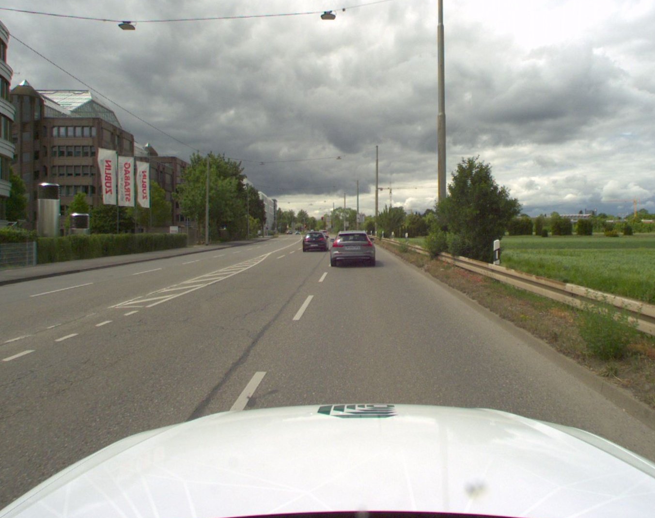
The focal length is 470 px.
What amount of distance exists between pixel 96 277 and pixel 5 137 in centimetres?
3329

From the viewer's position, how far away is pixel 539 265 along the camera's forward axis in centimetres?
2501

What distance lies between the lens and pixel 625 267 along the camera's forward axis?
76.8ft

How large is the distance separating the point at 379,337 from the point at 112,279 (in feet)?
42.8

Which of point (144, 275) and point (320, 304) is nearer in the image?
point (320, 304)

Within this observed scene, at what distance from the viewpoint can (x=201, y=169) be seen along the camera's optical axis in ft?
208

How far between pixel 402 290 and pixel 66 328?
7086 millimetres

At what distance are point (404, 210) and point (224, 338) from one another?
3766 cm

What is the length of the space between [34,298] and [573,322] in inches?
495

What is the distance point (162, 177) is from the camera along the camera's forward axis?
80.3 meters

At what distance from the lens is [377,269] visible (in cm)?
1766

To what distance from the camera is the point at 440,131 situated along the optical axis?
1712 cm

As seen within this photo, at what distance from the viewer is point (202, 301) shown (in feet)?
34.5

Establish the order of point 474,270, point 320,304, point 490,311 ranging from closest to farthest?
1. point 490,311
2. point 320,304
3. point 474,270

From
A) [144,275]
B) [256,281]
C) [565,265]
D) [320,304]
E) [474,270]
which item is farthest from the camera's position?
[565,265]

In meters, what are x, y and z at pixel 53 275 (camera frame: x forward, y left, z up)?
(19.15, 10.71, -0.59)

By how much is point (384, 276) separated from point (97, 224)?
61.1 metres

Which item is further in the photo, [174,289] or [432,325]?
[174,289]

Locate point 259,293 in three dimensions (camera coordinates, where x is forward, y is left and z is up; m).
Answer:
(11.63, 1.60, -0.80)

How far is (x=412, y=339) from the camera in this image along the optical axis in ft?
21.3

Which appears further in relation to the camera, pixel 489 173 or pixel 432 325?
pixel 489 173

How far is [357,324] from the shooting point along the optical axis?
764 centimetres

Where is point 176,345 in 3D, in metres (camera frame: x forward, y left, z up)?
(6.57, 2.01, -1.14)
